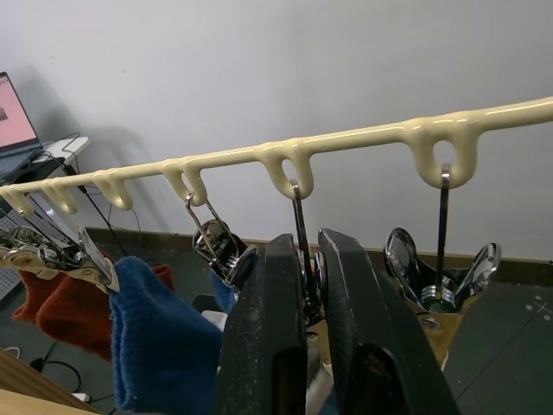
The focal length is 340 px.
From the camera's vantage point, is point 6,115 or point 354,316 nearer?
point 354,316

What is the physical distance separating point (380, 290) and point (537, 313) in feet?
3.858

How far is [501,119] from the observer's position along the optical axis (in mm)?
86

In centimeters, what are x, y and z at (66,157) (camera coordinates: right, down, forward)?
(-62.9, -14.6, 99.7)

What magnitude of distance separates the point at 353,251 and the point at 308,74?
83.3 cm

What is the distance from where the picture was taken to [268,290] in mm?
69

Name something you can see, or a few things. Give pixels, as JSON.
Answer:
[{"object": "metal clip", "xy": [305, 257]}]

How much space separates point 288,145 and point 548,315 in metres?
1.175

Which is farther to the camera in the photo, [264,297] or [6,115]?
[6,115]

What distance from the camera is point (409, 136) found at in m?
0.100

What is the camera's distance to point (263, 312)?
2.55 inches

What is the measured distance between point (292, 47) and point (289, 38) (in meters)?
0.022

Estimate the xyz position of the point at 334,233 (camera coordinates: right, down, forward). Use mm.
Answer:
(16, 8, 95)

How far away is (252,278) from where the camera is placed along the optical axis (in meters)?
0.075

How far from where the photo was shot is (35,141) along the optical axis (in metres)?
1.082

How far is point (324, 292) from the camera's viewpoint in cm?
8.7

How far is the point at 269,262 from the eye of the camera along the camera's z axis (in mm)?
78
